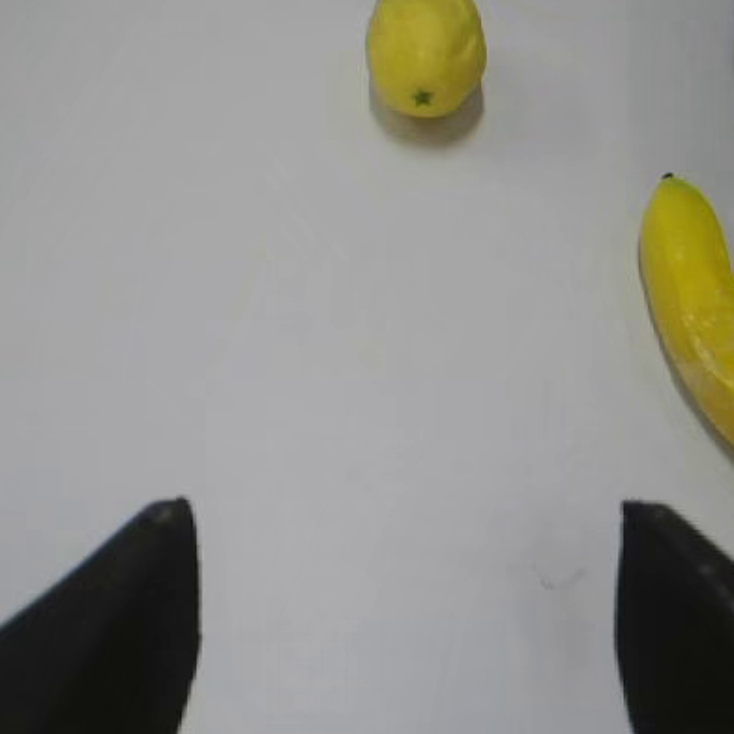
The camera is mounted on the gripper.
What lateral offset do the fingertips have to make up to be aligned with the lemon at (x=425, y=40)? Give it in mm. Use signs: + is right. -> 14
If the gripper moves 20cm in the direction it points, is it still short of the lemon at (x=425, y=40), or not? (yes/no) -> Yes.
